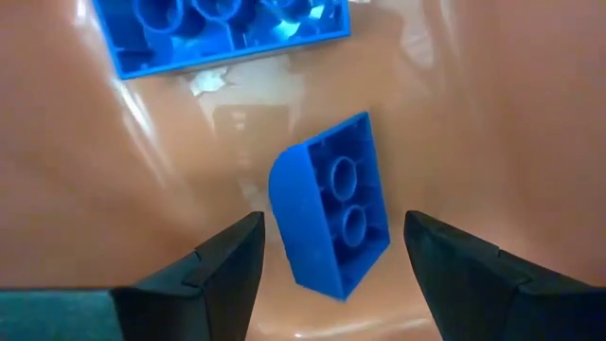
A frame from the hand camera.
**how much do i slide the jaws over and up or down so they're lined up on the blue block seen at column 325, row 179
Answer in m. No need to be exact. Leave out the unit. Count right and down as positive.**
[0.00, -0.02]

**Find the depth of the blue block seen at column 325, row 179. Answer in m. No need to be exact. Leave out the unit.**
0.09

